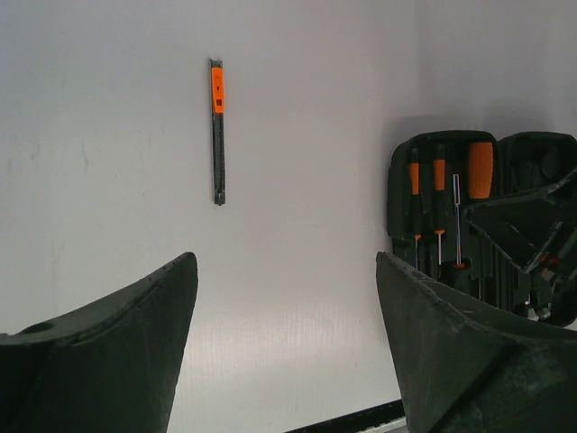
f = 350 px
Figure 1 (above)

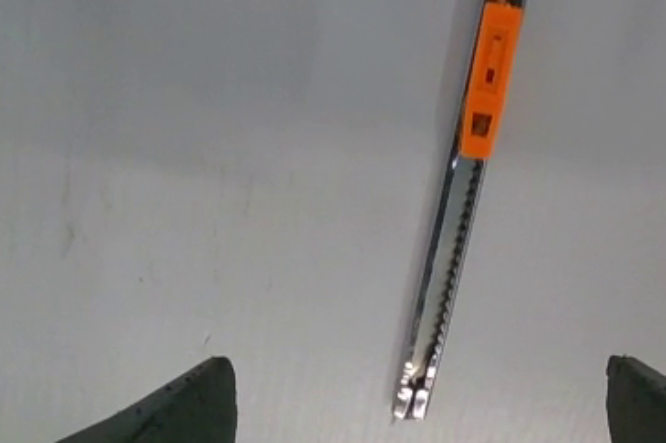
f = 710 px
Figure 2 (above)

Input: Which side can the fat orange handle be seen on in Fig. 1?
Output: right
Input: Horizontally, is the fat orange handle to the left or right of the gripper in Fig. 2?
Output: right
